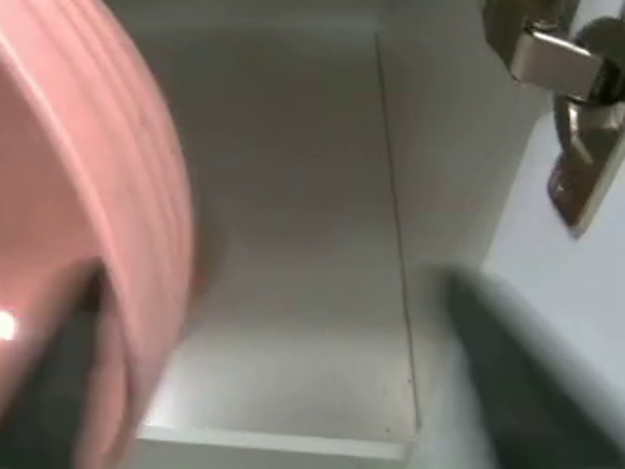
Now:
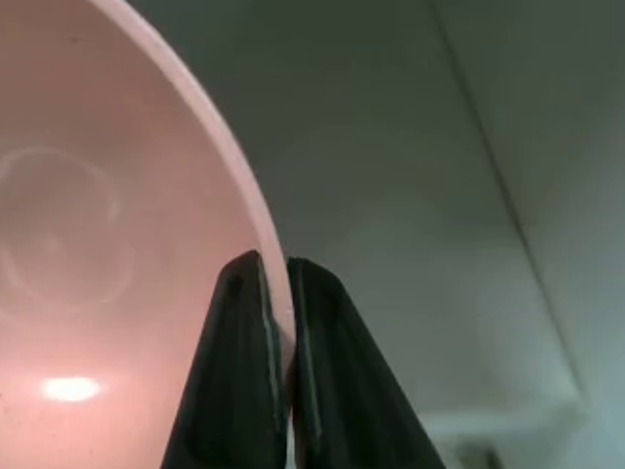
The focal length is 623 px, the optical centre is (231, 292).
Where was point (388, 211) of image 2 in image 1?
[324, 288]
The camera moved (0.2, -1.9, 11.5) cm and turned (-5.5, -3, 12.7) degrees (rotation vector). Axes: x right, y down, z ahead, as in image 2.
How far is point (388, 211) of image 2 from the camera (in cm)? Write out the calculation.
Match in image 1: (324, 288)
Lens distortion: small
Corrected for the turn = (324, 288) rotated by (5.5, 3, -12.7) degrees = (348, 204)
Disparity in x = 348 - 388 = -40 px
Pixels from centre = 348 - 231 = 117 px
Depth = (focal length * move right - pixels from centre * move ahead) / disparity = (623 * 0.2 - 117 * 11.5) / (-40) = (124.6 - 1345.5) / (-40) = -1220.9 / (-40) = 30.5 cm
